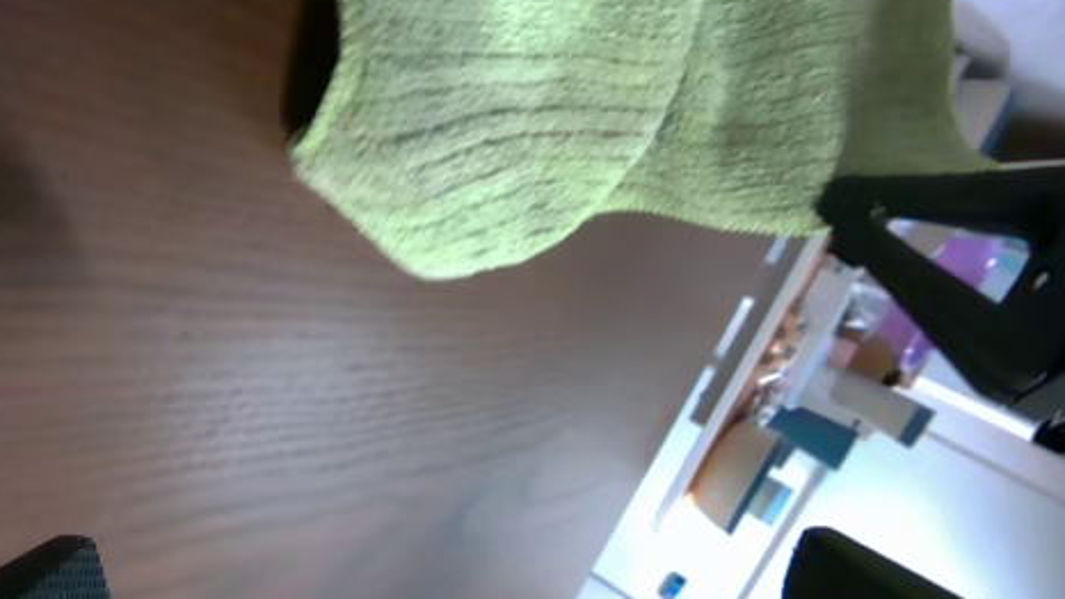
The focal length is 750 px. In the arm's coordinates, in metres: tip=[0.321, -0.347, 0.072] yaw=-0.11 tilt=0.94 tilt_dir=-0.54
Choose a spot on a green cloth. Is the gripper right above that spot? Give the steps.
Green cloth: pixel (666, 53)
Spot straight below the gripper: (76, 292)
Offset right in the image ≈ 0.173 m
Offset up in the image ≈ -0.013 m, ignoring height (the point only appears above the landing spot because of the viewpoint)
Image right, in the arm's axes = (cos(yaw), sin(yaw)) = (cos(-0.11), sin(-0.11)) = (0.994, -0.110)
Image up, in the arm's axes = (-sin(yaw), cos(yaw)) = (0.110, 0.994)
Move = offset right * image right + offset up * image up = 0.173 * (0.994, -0.110) + (-0.013) * (0.110, 0.994) = (0.171, -0.032) m
New position = tip + move = (0.321, -0.347) + (0.171, -0.032) = (0.492, -0.379) m
Distance to move = sqrt(0.171^2 + (-0.032)^2) = 0.174 m
Lined up (within 0.02 m)? 0.174 >= 0.02, so no
